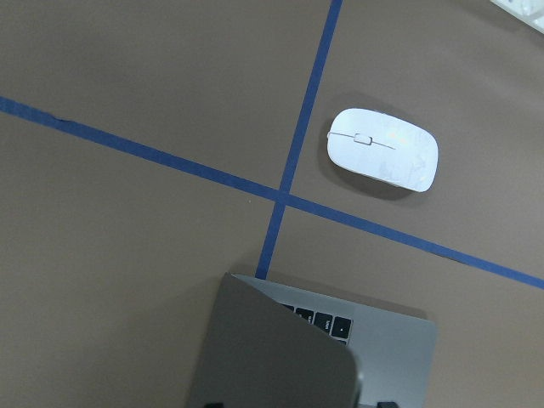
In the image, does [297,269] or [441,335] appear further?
[441,335]

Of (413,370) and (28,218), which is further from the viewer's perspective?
(413,370)

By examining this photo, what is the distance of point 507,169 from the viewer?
41.4cm

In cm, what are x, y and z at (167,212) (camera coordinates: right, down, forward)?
(-8.2, 0.5, 31.1)

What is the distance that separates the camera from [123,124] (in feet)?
0.99

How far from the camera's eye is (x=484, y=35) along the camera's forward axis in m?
0.41

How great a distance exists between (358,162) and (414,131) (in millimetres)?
61

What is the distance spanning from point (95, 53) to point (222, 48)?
0.10 m

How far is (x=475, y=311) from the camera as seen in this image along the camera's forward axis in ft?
1.30

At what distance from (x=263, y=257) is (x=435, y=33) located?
28.1 cm

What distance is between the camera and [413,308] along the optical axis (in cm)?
37.5

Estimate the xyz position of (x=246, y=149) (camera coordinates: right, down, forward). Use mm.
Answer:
(-21, -47, 332)

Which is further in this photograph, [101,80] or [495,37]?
[495,37]

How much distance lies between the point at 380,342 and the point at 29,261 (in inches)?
11.50

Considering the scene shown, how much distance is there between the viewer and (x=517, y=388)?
0.41 meters

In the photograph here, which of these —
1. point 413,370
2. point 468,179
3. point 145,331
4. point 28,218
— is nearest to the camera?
point 28,218

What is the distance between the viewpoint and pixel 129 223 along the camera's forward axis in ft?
0.99

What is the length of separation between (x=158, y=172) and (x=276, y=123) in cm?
10.8

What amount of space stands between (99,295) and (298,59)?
0.833ft

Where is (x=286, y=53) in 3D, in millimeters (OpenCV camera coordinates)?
(12, -133, 345)

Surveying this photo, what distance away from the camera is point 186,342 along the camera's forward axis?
312 mm

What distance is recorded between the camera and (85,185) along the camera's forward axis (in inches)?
11.54

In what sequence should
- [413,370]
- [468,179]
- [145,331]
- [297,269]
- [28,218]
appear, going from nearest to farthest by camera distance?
1. [28,218]
2. [145,331]
3. [297,269]
4. [413,370]
5. [468,179]
